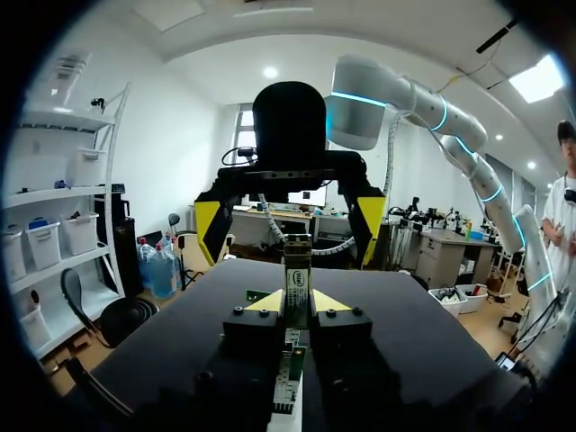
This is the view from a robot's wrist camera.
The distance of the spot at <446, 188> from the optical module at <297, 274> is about 3523 millimetres.
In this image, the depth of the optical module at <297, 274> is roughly 105 millimetres.
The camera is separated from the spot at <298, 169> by 170 millimetres.
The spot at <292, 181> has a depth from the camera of 173 millimetres.
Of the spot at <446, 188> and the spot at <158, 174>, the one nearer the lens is the spot at <158, 174>.
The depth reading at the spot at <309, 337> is 301 millimetres.
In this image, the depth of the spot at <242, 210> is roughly 2510 millimetres.
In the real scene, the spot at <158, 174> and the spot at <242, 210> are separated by 1258 millimetres, point to point.
